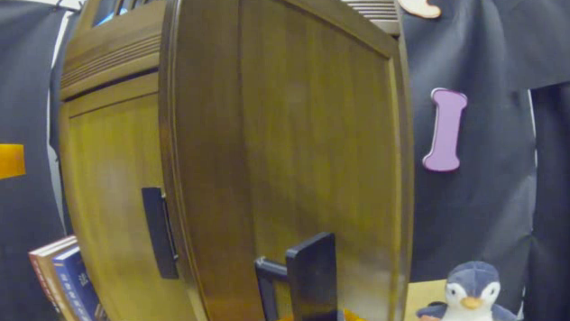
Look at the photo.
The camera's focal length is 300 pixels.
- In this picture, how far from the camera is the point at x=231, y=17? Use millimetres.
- Approx. 127 millimetres.
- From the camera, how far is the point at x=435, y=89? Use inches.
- Approx. 33.2 inches.
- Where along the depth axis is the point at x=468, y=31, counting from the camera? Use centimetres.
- Approx. 83.7 centimetres.
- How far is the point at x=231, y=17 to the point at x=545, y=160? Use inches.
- Approx. 38.3 inches.
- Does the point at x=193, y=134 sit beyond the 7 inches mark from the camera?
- No.
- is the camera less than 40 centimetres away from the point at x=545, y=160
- No.
